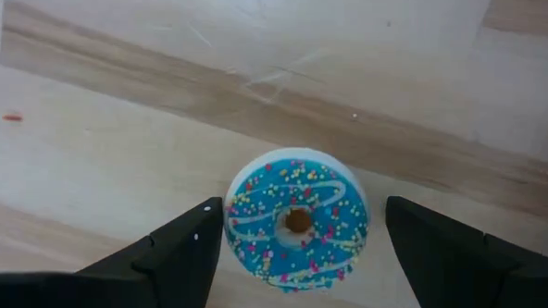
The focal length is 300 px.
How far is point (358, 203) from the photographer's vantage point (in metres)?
0.092

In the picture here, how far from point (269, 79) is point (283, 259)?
0.060 metres

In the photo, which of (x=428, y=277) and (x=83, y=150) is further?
(x=83, y=150)

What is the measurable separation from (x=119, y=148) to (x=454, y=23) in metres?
0.124

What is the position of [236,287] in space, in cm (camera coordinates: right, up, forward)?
(-1.5, -5.3, 12.0)

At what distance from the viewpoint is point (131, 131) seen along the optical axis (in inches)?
4.31

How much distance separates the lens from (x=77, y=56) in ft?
0.345

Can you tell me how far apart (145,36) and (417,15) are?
0.091 metres

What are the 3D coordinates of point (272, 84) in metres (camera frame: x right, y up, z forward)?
(0.000, 0.024, 0.104)

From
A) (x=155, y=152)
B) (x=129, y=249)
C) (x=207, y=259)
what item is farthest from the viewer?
(x=155, y=152)

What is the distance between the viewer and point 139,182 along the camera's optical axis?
0.113 meters

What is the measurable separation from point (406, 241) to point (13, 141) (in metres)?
0.143

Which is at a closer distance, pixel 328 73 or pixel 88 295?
pixel 88 295

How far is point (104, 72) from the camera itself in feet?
0.347

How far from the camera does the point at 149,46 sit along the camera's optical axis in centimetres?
10.4

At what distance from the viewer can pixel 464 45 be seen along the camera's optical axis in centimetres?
9.9

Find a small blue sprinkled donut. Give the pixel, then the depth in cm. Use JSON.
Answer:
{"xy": [296, 220], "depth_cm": 9.5}

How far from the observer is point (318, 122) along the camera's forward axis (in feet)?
0.348
